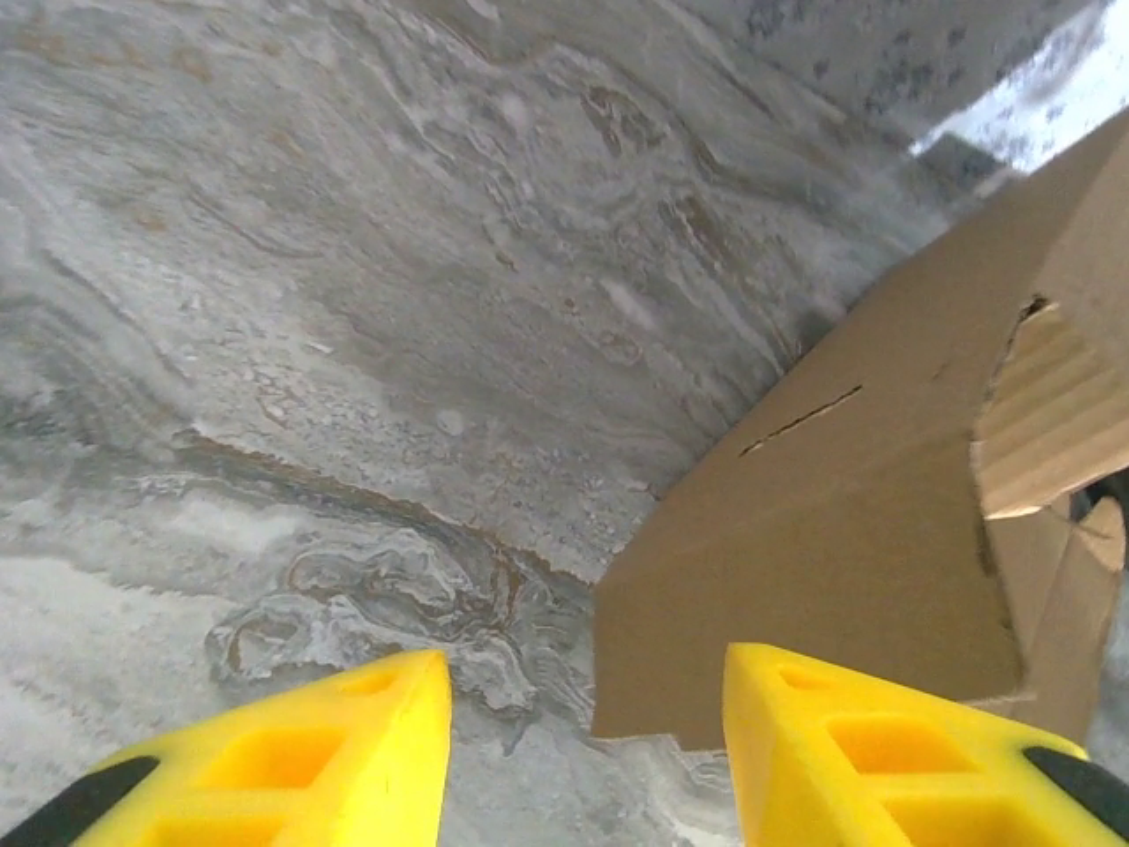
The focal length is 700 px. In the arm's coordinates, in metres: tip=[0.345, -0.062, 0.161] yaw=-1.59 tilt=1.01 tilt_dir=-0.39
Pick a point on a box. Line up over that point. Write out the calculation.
Box: at (875, 528)
Spot straight below the gripper: (338, 728)
Offset right in the picture: about 0.071 m
Offset up in the picture: about 0.034 m
Picture right, in the arm's axes = (cos(yaw), sin(yaw)) = (cos(-1.59), sin(-1.59)) = (-0.019, -1.000)
Picture up, in the arm's axes = (-sin(yaw), cos(yaw)) = (1.000, -0.019)
Move = offset right * picture right + offset up * picture up = 0.071 * (-0.019, -1.000) + 0.034 * (1.000, -0.019) = (0.033, -0.072) m
Goal = tip + move = (0.345, -0.062) + (0.033, -0.072) = (0.378, -0.134) m
Length of the move = sqrt(0.033^2 + (-0.072)^2) = 0.079 m
Lined up already (within 0.02 m)? 0.079 >= 0.02, so no
